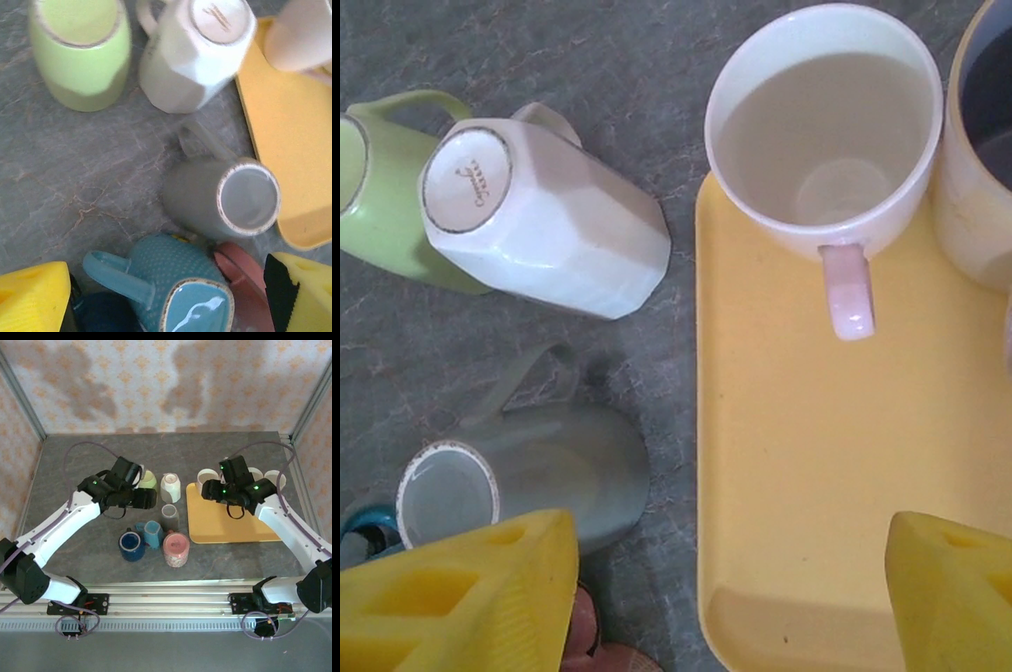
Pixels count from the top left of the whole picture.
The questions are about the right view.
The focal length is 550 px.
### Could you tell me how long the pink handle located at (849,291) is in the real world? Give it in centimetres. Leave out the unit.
3.4

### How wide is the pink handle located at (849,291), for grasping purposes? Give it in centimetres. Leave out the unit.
1.5

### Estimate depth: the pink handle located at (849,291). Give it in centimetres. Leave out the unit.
18.8

